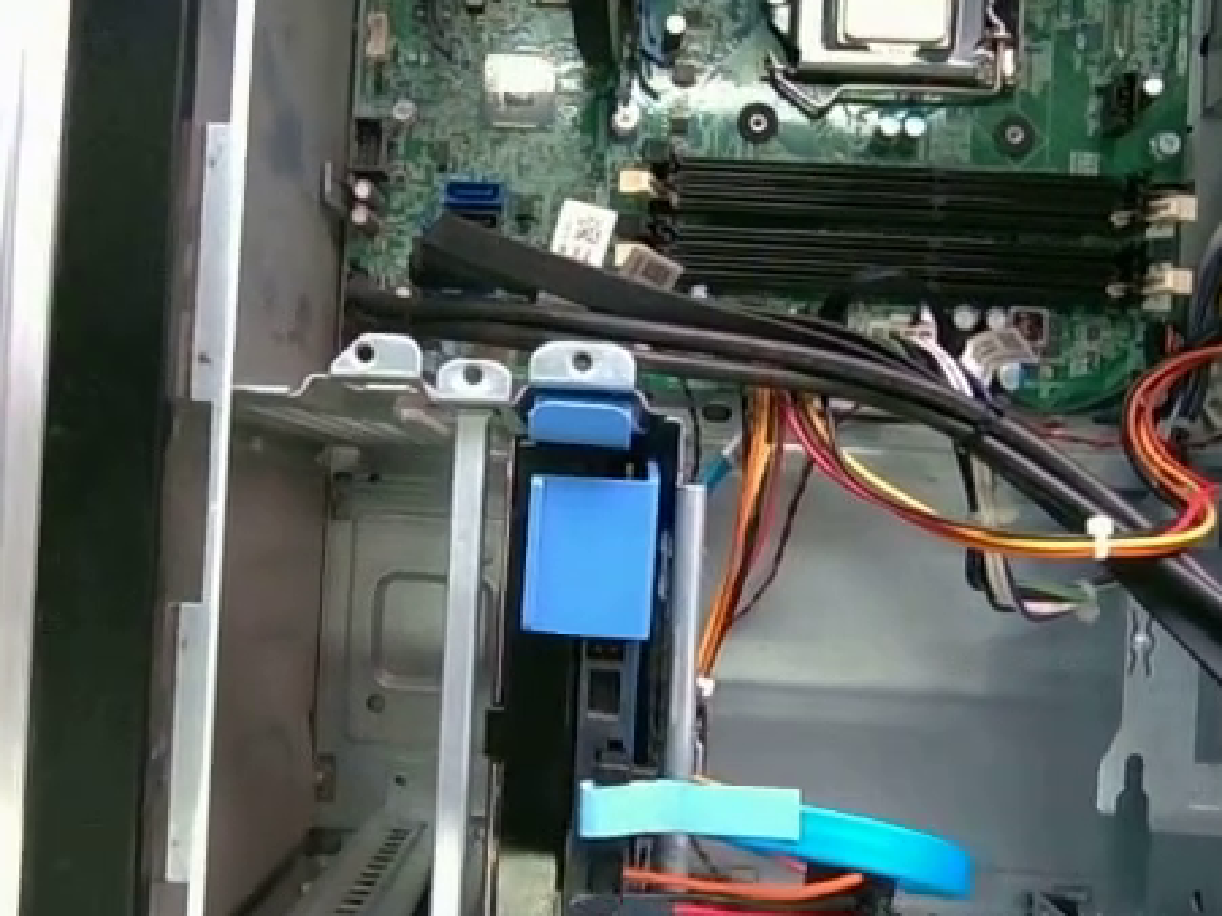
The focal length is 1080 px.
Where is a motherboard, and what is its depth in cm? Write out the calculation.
Pixel: (873, 90)
Opposite edges: (357, 105), (1188, 135)
Apparent span = sqrt((1188 - 357)^2 + (135 - 105)^2) = 832 px
Physical span: about 24.4 cm
Distance from the camera = focal length * physical span / apparent span = 1080 * 24.4 / 832 = 31.7 cm
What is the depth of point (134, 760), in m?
0.161
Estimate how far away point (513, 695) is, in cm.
18.0
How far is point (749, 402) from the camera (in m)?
0.264
